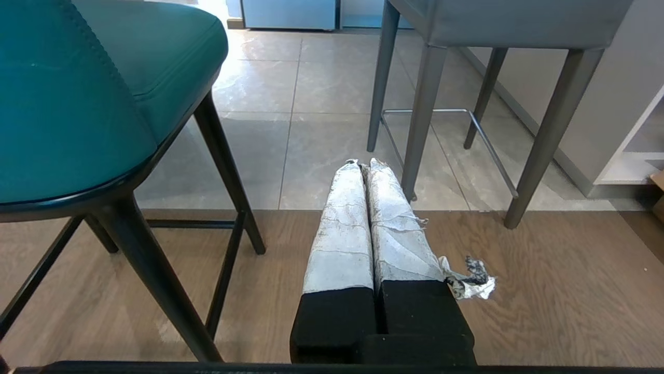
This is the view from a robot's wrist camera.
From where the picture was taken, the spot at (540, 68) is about 4.4 ft away.
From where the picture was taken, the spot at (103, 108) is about 0.9 ft away.
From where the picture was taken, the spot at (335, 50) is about 7.2 ft away.
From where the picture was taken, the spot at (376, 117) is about 4.1 ft away.
